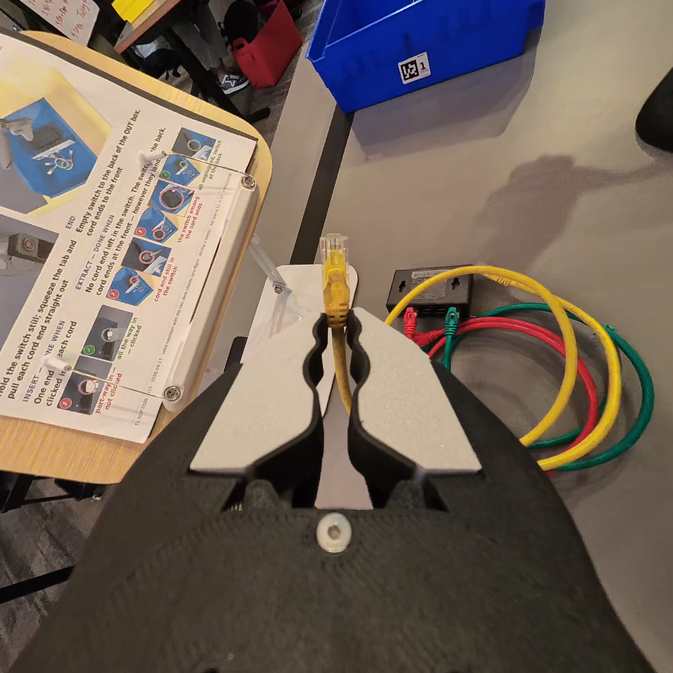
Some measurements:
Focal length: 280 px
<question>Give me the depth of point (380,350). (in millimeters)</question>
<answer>About 99 millimeters</answer>
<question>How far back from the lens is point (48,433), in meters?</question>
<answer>About 0.205 meters</answer>
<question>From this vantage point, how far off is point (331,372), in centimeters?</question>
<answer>About 35.6 centimeters</answer>
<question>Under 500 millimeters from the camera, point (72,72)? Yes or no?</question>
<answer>Yes</answer>
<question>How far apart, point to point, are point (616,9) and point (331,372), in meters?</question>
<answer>About 0.530 meters</answer>
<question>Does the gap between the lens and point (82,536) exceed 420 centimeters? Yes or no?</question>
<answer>No</answer>
